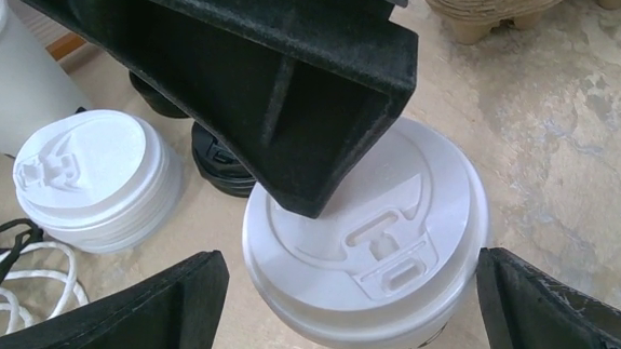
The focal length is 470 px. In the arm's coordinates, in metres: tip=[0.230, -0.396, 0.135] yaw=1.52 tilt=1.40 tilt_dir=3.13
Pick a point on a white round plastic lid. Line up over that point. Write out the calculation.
White round plastic lid: at (81, 156)
Going straight down, the gripper lands at: (352, 261)
Offset right in the picture ~ -0.194 m
Offset up in the picture ~ 0.111 m
Picture right, in the arm's axes = (cos(yaw), sin(yaw)) = (cos(1.52), sin(1.52)) = (0.051, 0.999)
Picture up, in the arm's axes = (-sin(yaw), cos(yaw)) = (-0.999, 0.051)
Move = offset right * picture right + offset up * picture up = -0.194 * (0.051, 0.999) + 0.111 * (-0.999, 0.051) = (-0.121, -0.188) m
Target = tip + move = (0.230, -0.396) + (-0.121, -0.188) = (0.109, -0.584) m
Distance to move = sqrt((-0.121)**2 + (-0.188)**2) = 0.224 m
Lined up before the move (within 0.02 m)? 0.224 >= 0.02, so no
